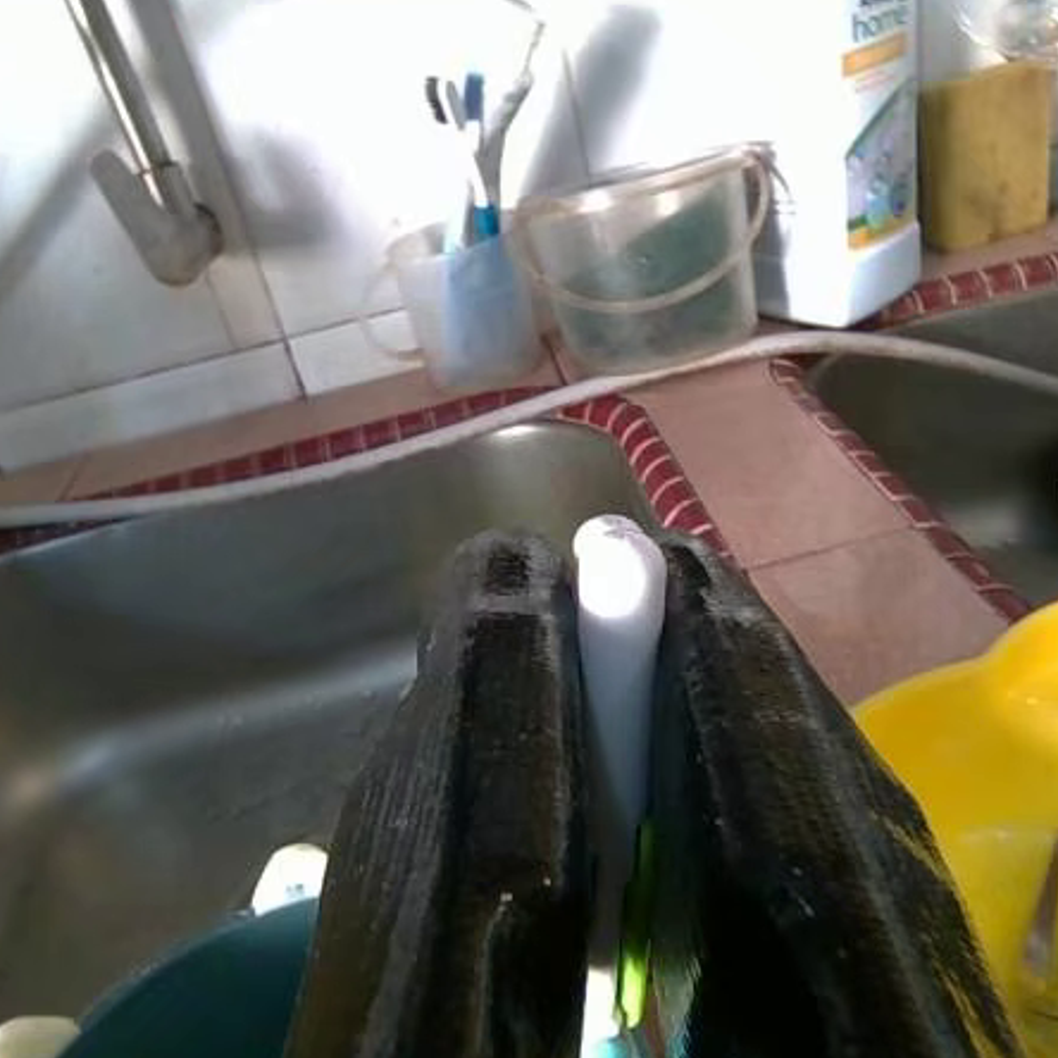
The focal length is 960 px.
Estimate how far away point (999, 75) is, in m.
0.50
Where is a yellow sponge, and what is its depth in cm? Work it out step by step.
Location: (985, 120)
Opposite edges: (986, 70), (986, 241)
Size in pixels = 241 - 70 = 171 px
Physical size ~ 9.2 cm
Distance = focal length * physical size / size in pixels = 960 * 9.2 / 171 = 51.6 cm
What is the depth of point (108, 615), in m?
0.52
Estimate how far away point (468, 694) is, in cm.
6.8
